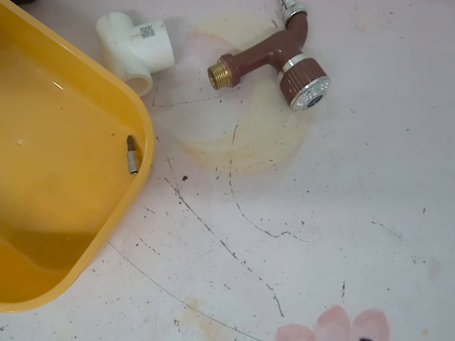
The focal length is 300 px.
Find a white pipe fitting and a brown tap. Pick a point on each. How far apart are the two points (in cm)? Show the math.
White pipe fitting: at (136, 46), depth ≈ 24.7 cm
Brown tap: at (304, 83), depth ≈ 24.9 cm
Difference across the image ≈ 14.3 cm
Depth difference = 24.9 - 24.7 = 0.2 cm
Straight-line distance = √(difference across the image² + depth difference²) = √(14.3² + 0.2²) = 14.3 cm
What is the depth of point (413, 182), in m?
0.279
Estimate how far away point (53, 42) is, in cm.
21.7
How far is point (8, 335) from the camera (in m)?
0.242
